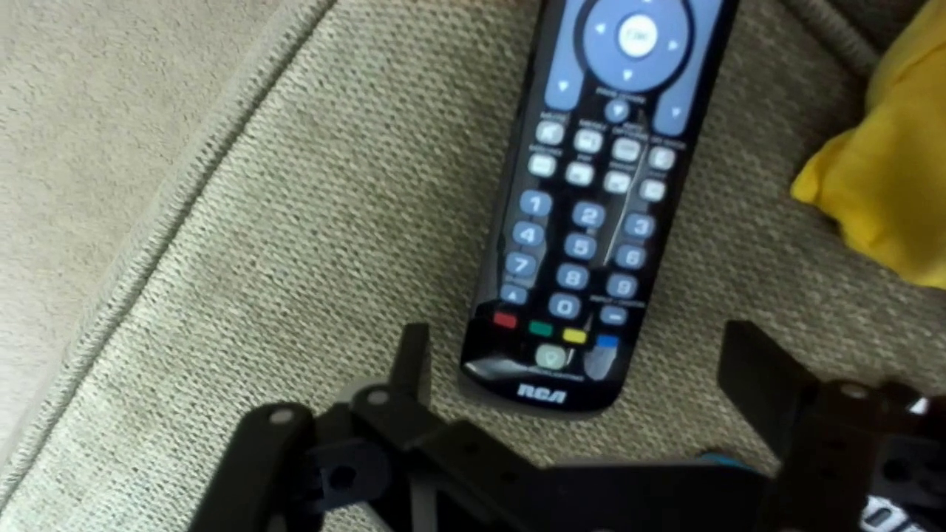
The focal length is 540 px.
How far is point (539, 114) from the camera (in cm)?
14.8
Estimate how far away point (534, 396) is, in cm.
16.6
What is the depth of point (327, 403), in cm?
19.0
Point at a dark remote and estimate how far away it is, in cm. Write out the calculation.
Pixel: (625, 58)
Edge pixels: (504, 173), (672, 216)
Span in the image = sqrt((672 - 504)^2 + (216 - 173)^2) = 173 px
Actual span ≈ 4.8 cm
Distance from the camera = focal length * actual span / span in the image = 540 * 4.8 / 173 = 15.0 cm
